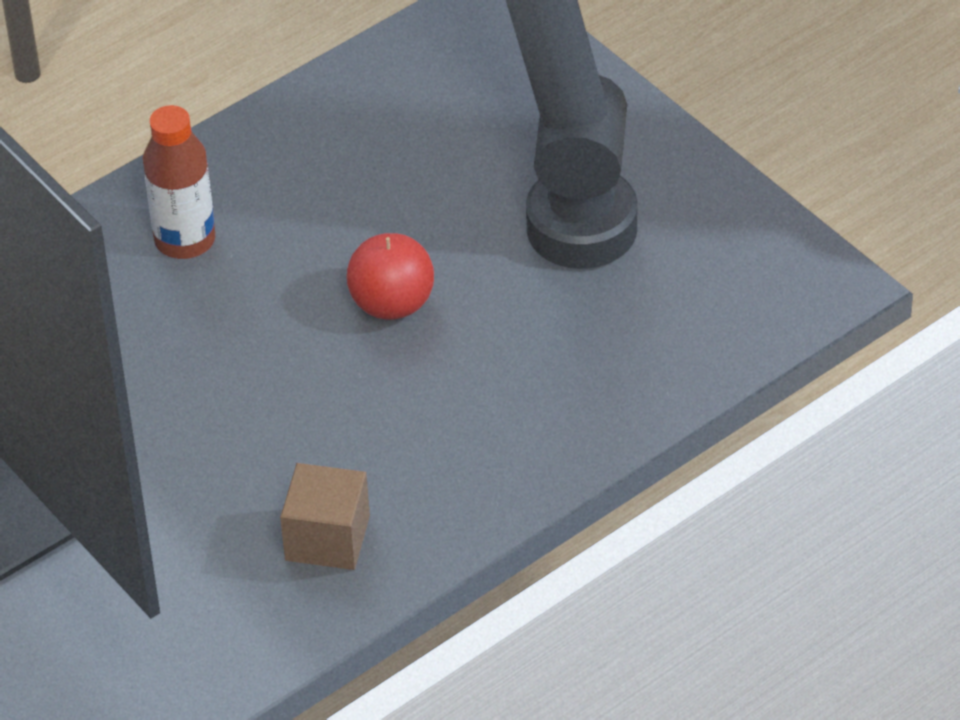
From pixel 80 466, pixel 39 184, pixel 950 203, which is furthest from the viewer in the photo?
pixel 950 203

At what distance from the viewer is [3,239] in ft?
7.32

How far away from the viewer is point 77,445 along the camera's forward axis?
2312 millimetres

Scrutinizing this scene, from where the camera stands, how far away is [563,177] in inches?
105.40

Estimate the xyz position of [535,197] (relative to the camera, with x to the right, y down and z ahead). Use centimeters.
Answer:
(4.2, -12.3, 274.6)

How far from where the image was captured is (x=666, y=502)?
88.22 inches

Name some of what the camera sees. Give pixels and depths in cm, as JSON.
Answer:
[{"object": "cube", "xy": [325, 516], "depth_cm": 252.0}]

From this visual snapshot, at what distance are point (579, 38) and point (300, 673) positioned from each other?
0.50m

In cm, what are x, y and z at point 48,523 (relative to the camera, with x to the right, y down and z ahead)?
(-30.7, 11.6, 257.6)

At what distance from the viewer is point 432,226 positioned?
2778 mm

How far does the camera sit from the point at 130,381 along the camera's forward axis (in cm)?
267.9

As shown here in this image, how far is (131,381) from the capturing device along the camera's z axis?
267.9 centimetres

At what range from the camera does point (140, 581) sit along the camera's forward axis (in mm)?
2343

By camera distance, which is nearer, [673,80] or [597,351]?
[597,351]

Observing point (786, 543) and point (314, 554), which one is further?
point (314, 554)

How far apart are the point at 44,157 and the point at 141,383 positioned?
3.531 feet

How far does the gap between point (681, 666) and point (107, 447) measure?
0.40 meters

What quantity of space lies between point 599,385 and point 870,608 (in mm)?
303
